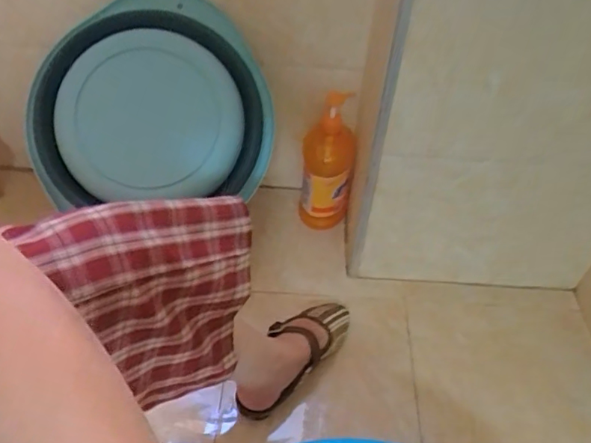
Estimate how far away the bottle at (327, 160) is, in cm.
97.4
